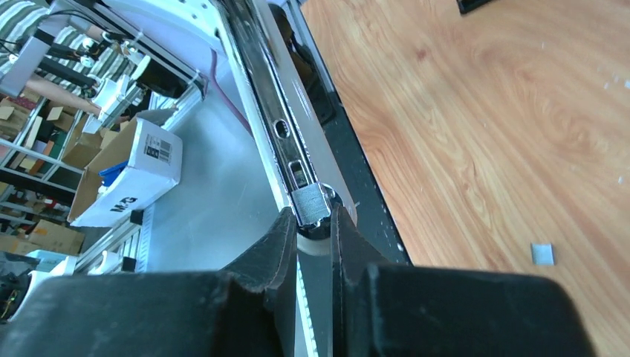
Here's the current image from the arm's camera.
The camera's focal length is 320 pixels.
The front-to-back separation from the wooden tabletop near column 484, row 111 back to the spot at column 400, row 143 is 1.9 inches.
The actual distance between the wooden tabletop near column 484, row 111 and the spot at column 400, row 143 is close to 3.4 inches.
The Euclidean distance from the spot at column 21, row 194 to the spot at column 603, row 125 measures 199.1 inches.
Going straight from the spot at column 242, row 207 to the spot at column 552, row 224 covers 14.9 inches.
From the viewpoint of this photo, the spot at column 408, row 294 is 1.3 inches away.
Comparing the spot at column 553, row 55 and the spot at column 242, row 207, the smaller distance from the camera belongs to the spot at column 553, row 55.
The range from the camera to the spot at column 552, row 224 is 9.2 inches.
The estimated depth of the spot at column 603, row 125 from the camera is 9.4 inches.
